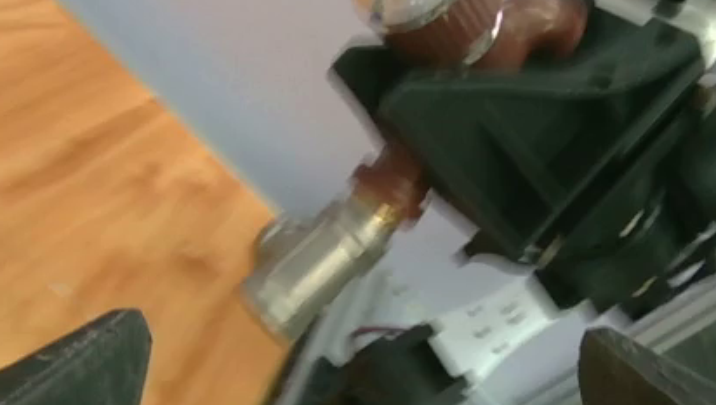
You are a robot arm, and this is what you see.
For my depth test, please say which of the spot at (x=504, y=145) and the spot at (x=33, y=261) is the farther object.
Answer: spot at (x=33, y=261)
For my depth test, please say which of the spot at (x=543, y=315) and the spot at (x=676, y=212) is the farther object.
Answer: spot at (x=543, y=315)
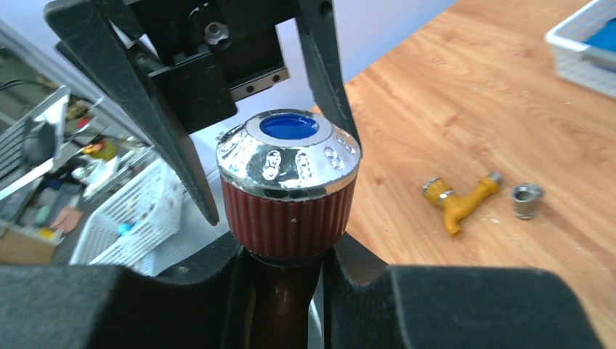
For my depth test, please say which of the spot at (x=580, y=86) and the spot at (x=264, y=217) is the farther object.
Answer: spot at (x=580, y=86)
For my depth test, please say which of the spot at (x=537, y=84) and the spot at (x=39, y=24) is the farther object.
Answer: spot at (x=39, y=24)
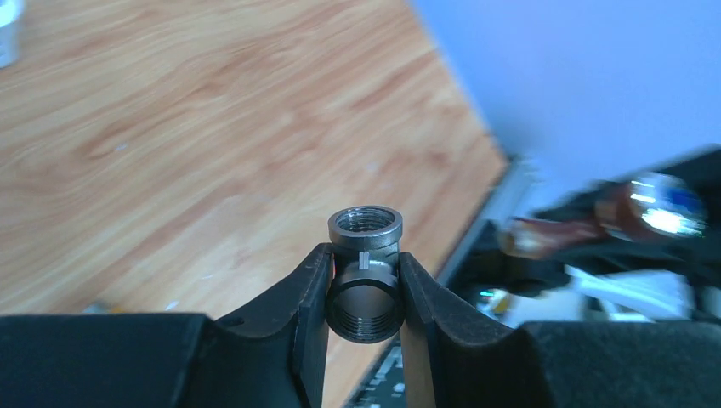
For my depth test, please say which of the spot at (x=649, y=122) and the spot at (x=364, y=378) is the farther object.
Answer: spot at (x=649, y=122)
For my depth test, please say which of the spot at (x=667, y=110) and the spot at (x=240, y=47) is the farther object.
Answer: spot at (x=667, y=110)
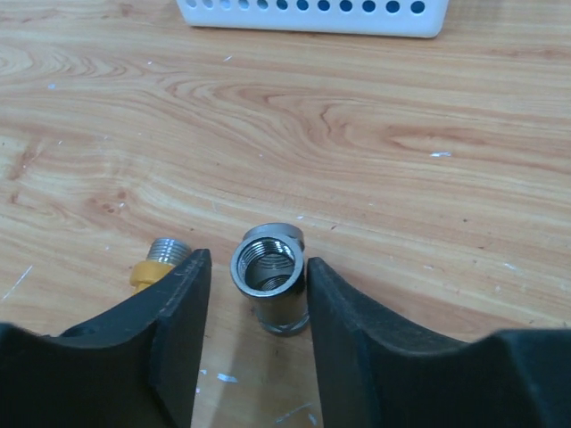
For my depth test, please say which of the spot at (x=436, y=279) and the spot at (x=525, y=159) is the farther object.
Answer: spot at (x=525, y=159)
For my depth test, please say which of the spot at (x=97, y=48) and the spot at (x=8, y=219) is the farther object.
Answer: spot at (x=97, y=48)
